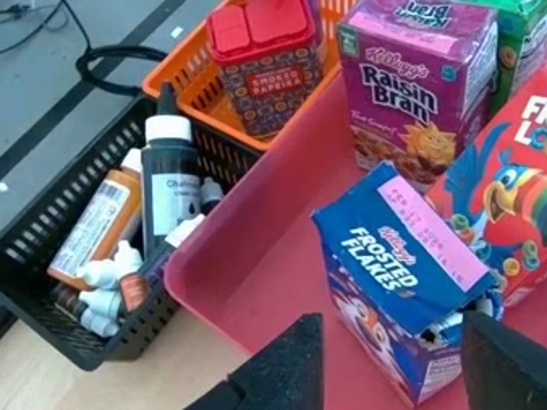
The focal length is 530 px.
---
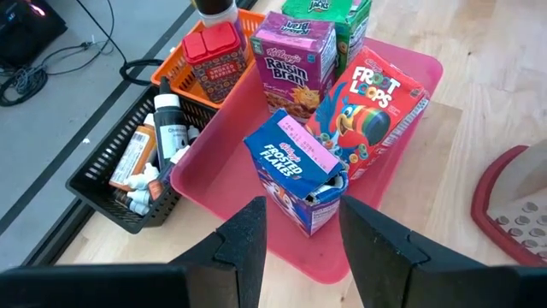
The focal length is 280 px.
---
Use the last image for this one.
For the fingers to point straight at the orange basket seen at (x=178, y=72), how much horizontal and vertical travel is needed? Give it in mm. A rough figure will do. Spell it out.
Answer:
Left: one hundred forty-one millimetres, up: thirty-six millimetres.
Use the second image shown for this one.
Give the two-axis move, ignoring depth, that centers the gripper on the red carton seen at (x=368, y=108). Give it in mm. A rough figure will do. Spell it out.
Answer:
Right: seventy-five millimetres, up: ten millimetres.
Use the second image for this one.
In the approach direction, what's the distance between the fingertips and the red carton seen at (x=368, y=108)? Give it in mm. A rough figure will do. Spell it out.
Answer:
One hundred fifty-nine millimetres.
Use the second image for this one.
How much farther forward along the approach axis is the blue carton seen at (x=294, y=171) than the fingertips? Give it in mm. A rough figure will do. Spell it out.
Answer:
Eighty-five millimetres.
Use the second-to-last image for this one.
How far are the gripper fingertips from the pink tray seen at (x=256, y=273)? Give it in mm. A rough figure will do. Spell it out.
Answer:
Two hundred thirty-five millimetres.
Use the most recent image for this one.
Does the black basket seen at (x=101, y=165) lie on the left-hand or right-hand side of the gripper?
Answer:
Left.
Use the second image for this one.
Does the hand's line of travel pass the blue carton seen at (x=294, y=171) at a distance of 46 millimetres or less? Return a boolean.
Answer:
True
